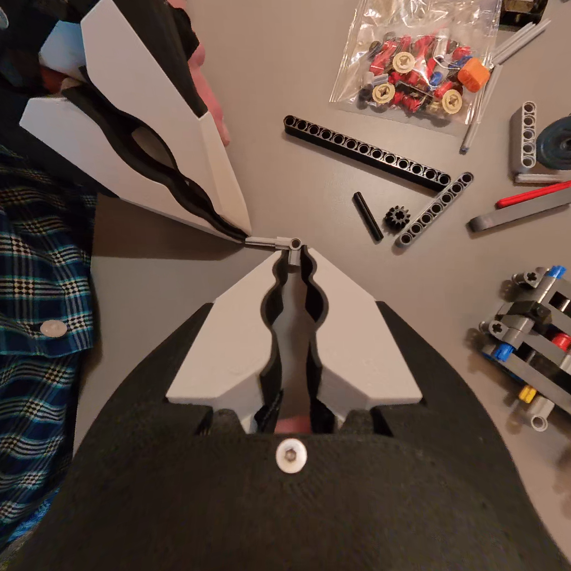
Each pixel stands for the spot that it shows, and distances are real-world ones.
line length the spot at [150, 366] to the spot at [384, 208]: 140 millimeters.
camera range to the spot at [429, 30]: 146 millimeters.
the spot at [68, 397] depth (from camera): 156 millimeters.
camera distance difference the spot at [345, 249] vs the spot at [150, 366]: 78 millimeters.
